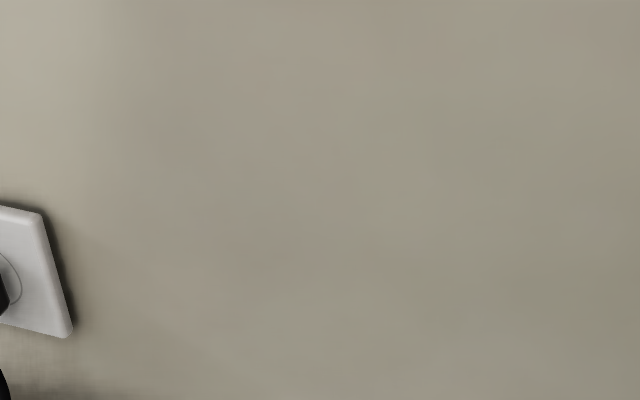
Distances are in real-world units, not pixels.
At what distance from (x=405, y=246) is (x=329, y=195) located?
0.126ft

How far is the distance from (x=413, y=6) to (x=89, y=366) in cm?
28.7

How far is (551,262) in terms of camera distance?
0.217m

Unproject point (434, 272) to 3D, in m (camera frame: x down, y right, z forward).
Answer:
(0.031, 0.048, 0.234)

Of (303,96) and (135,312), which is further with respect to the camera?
(135,312)

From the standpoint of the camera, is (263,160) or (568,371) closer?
(263,160)

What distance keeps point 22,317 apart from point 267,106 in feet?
0.654

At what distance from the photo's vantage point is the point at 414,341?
260 mm

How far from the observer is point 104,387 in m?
0.348

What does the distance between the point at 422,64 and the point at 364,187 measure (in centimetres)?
5.5

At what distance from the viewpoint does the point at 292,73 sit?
198mm

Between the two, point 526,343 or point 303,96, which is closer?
point 303,96

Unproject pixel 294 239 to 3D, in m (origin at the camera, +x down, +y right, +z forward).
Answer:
(0.017, -0.011, 0.242)

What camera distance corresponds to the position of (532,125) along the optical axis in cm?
18.8

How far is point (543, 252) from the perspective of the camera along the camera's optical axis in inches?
8.49

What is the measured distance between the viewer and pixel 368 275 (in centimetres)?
24.4

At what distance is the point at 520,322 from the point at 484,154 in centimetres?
8.4

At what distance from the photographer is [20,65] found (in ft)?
0.735

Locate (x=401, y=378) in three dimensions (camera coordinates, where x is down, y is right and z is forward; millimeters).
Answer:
(89, 41, 277)

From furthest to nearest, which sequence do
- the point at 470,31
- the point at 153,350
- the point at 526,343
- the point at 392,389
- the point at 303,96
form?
1. the point at 153,350
2. the point at 392,389
3. the point at 526,343
4. the point at 303,96
5. the point at 470,31

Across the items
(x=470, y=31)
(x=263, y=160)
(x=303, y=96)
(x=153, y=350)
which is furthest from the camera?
(x=153, y=350)

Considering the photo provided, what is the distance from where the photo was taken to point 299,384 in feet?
0.982

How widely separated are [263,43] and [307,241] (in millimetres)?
88
